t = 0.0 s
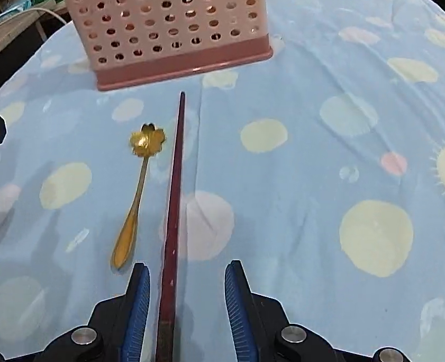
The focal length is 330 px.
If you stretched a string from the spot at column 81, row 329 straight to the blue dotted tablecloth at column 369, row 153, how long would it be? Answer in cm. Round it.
20 cm
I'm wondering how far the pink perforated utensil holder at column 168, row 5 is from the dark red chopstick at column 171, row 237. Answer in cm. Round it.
21 cm
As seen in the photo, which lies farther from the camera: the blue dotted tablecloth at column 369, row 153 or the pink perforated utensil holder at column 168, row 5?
The pink perforated utensil holder
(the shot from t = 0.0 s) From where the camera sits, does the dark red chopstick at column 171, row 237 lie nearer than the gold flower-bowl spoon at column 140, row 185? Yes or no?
Yes
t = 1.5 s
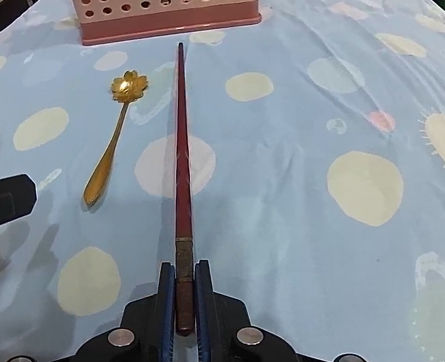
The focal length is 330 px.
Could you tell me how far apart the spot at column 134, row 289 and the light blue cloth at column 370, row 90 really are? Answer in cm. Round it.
21 cm
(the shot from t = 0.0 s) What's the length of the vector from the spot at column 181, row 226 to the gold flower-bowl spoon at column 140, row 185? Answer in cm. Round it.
5 cm
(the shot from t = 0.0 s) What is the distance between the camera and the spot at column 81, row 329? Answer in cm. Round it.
7 cm
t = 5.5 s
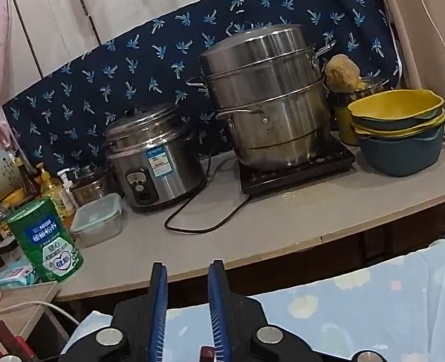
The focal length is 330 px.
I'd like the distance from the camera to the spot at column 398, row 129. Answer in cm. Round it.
59 cm
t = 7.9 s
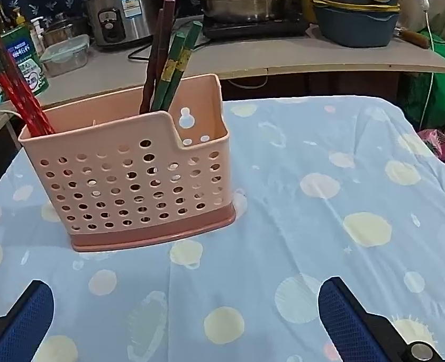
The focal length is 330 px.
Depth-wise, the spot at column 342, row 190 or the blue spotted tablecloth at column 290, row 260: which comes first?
The blue spotted tablecloth at column 290, row 260
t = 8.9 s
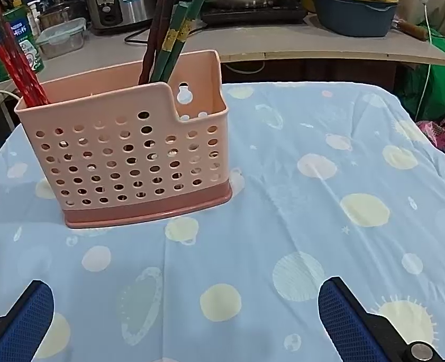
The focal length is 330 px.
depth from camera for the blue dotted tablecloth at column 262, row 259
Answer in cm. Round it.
29 cm
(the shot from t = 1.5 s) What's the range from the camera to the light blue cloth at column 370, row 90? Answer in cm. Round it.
22 cm
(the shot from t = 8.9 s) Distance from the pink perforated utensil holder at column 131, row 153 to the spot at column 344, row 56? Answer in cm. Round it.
55 cm
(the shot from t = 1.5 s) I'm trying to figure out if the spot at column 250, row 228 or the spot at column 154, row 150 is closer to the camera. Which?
The spot at column 250, row 228
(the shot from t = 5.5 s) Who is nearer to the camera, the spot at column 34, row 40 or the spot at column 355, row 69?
The spot at column 355, row 69
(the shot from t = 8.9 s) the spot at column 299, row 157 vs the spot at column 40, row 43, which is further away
The spot at column 40, row 43
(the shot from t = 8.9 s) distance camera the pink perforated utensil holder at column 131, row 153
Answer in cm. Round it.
28 cm
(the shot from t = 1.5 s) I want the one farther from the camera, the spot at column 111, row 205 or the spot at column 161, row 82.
The spot at column 161, row 82
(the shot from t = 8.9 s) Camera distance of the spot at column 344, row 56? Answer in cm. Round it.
63 cm
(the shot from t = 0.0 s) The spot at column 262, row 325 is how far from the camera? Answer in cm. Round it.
8 cm
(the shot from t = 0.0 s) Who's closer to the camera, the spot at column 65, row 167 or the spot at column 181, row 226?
The spot at column 181, row 226
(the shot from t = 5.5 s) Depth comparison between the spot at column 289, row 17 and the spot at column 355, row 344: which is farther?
The spot at column 289, row 17
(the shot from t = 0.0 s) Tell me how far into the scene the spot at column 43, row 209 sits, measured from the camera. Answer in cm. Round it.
22 cm
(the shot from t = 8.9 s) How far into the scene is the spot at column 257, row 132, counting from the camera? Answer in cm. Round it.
44 cm
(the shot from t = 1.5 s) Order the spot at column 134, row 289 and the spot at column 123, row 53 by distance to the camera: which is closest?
The spot at column 134, row 289
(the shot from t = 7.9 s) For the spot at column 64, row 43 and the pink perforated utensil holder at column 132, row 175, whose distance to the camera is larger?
The spot at column 64, row 43
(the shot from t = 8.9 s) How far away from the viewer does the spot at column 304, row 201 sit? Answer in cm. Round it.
34 cm
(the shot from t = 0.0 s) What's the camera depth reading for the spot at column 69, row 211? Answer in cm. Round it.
22 cm
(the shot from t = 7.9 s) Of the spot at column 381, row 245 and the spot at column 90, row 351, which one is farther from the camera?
The spot at column 381, row 245
